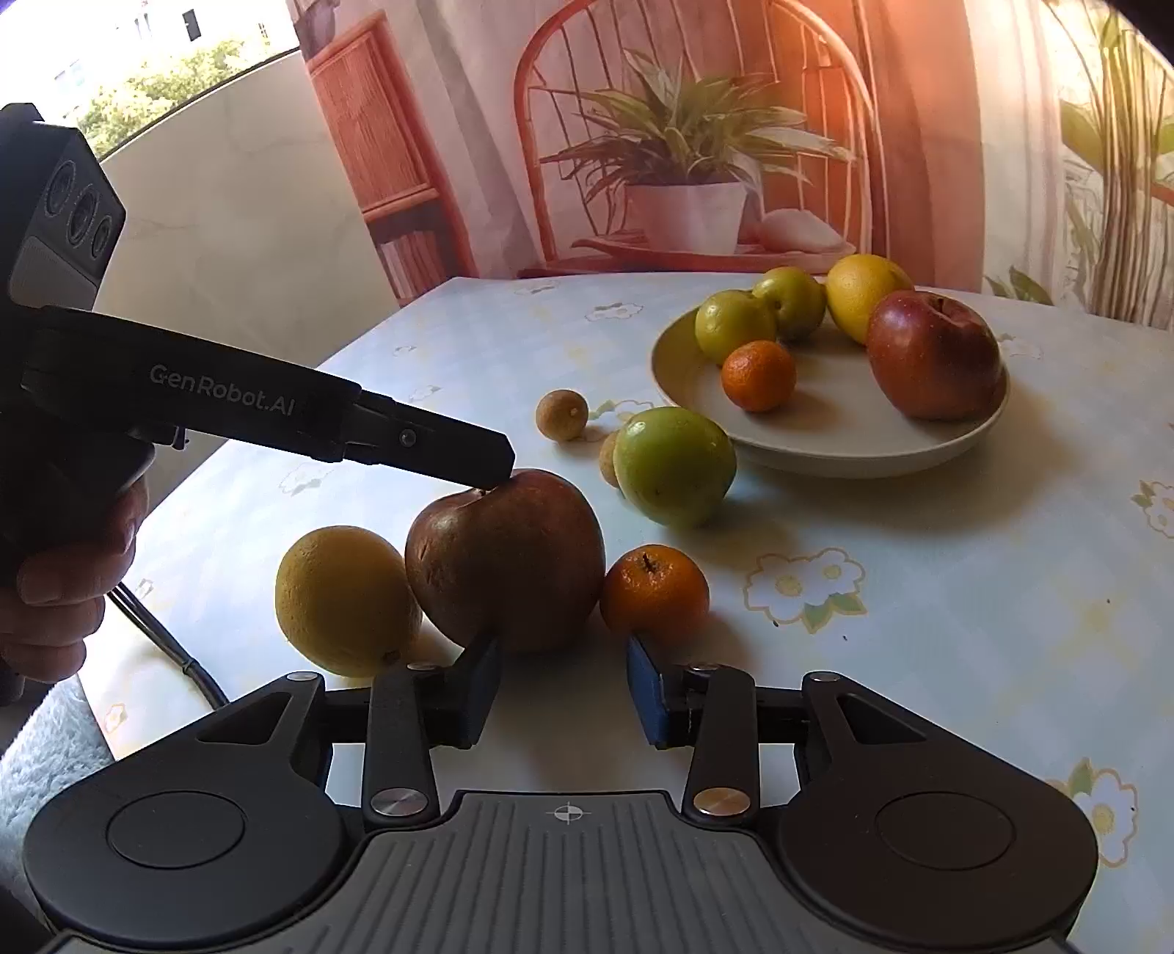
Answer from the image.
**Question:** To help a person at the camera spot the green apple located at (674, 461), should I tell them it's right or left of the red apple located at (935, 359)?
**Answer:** left

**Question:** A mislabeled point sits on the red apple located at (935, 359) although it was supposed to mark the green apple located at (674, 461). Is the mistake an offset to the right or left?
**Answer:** right

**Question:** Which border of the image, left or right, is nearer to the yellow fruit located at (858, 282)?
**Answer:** right

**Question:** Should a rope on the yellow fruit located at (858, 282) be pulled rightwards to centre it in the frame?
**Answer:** no

